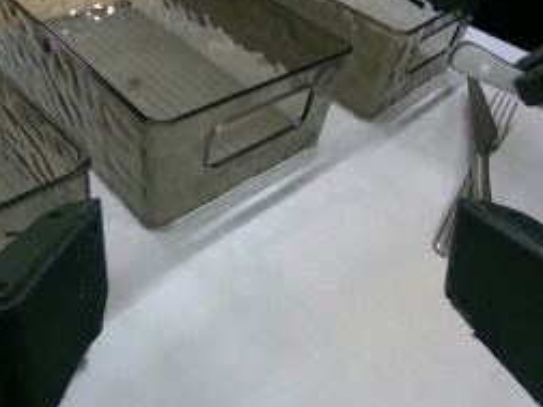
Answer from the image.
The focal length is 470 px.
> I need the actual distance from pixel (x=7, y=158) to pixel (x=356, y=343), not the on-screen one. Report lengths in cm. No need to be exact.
22
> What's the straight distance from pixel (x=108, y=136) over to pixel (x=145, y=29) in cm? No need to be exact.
21
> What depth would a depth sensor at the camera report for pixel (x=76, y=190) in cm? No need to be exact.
18
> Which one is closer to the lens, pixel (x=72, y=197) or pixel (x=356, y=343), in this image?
pixel (x=72, y=197)
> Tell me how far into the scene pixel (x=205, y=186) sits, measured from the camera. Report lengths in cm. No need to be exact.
27
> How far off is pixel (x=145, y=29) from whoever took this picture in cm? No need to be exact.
41
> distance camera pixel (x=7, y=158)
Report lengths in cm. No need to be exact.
27
